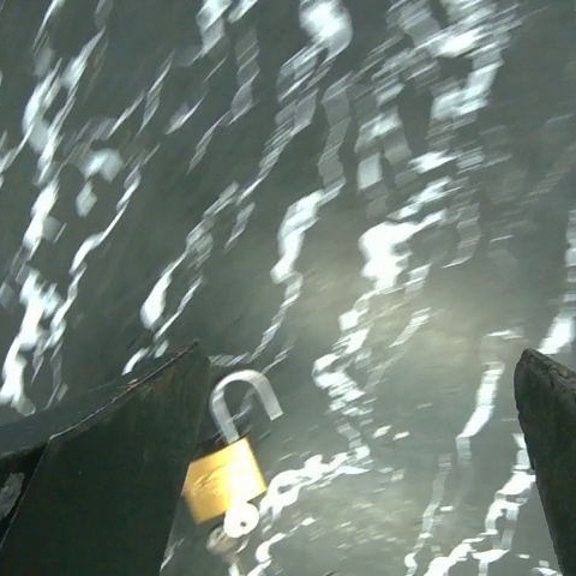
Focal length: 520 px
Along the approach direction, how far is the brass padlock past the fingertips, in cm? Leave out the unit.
1.6

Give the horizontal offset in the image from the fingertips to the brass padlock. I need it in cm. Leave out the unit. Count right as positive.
-7.2

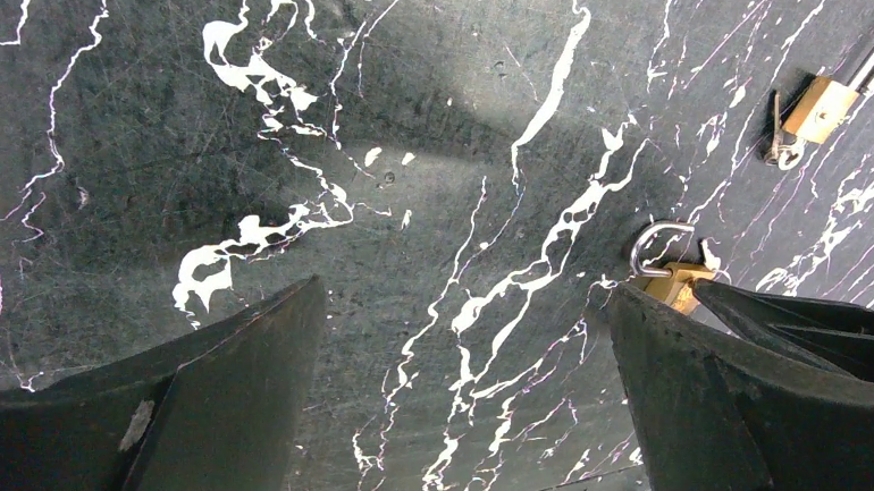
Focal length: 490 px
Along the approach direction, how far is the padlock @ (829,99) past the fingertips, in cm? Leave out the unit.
9.4

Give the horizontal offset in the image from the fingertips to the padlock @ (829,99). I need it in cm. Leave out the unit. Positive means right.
15.7

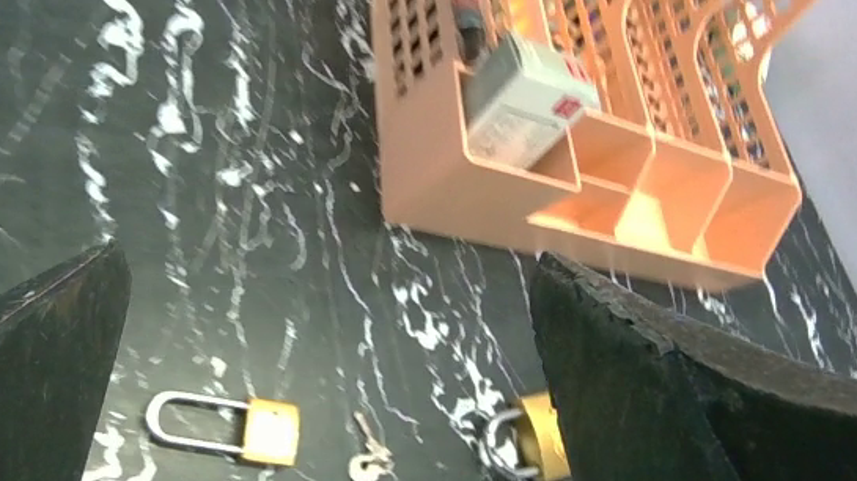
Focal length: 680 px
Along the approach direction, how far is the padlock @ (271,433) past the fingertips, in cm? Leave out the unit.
3.4

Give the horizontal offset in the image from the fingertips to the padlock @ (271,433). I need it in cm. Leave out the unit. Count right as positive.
-2.9

